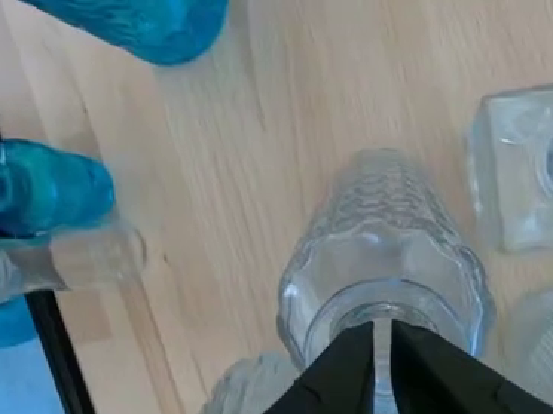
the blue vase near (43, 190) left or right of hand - Left
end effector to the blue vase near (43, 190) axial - 0.249 m
